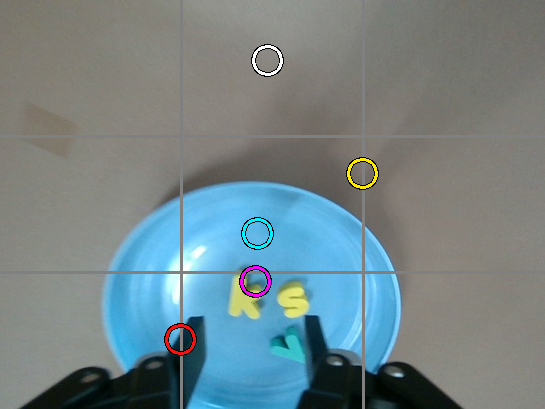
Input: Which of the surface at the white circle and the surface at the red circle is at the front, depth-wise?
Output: Pretty sure it's the surface at the red circle.
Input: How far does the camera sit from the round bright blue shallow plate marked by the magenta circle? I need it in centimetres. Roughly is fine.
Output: Estimated at 23cm.
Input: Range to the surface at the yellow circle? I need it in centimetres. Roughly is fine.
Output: That's 22cm.
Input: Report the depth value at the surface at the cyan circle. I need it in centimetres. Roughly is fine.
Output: 22cm from the camera.
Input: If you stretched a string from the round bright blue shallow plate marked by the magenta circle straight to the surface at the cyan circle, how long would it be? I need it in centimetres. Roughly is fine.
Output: That's roughly 4cm.
